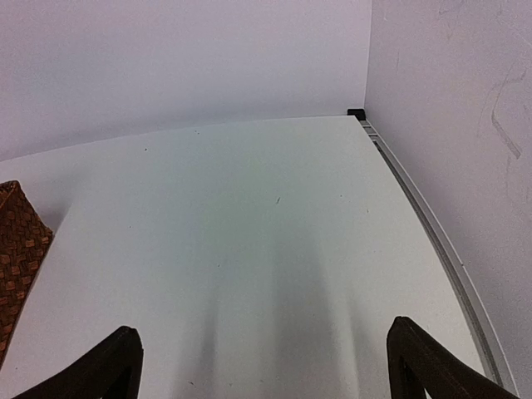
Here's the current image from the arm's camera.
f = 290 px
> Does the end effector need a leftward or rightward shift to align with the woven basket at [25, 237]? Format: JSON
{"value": "left"}
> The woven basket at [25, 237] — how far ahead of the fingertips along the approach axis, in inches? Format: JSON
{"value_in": 4.8}
